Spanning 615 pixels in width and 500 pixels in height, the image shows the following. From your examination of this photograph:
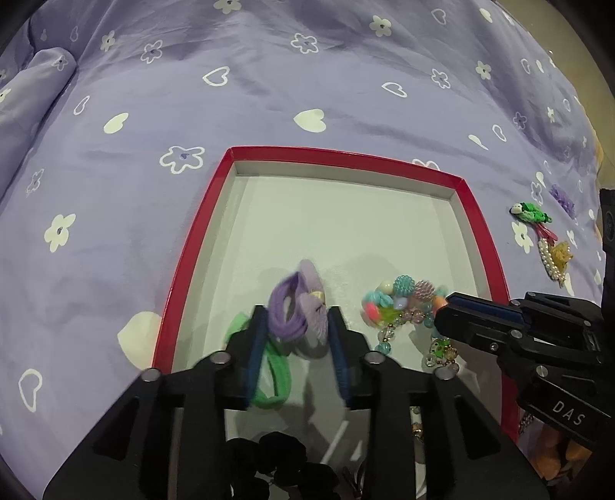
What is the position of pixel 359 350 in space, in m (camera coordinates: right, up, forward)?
(0.024, -0.037, 0.083)

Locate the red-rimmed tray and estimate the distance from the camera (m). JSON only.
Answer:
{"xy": [185, 269], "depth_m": 0.125}

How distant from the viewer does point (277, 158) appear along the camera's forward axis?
18.3 centimetres

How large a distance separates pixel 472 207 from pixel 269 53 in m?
0.307

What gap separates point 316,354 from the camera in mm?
124

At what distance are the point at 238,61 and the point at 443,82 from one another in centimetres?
34.3

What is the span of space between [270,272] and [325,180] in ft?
0.308

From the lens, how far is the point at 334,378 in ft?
0.385

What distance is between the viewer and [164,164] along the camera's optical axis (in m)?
0.177

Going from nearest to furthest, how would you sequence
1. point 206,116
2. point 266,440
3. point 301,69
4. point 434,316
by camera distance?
point 266,440 < point 434,316 < point 206,116 < point 301,69

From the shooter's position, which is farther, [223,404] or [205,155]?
[205,155]

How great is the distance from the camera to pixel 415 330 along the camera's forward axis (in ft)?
0.431

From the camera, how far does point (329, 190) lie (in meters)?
0.186

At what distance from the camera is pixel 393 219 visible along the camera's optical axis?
17.6 centimetres

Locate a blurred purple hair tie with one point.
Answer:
(298, 308)

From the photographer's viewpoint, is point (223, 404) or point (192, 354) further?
point (192, 354)

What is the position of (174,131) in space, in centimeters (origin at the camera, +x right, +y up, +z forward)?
(-12.5, 12.6, 19.8)

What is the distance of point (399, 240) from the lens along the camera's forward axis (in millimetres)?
166

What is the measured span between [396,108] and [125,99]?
364 mm
